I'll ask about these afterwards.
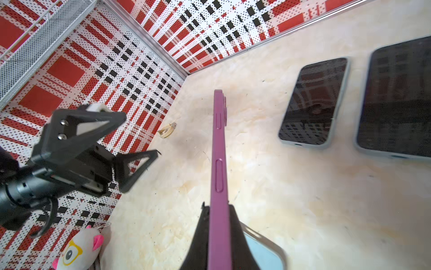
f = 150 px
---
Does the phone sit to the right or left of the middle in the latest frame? right
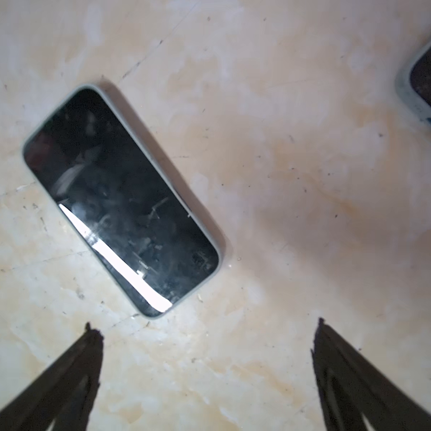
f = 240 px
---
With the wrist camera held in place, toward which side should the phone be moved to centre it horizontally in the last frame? right
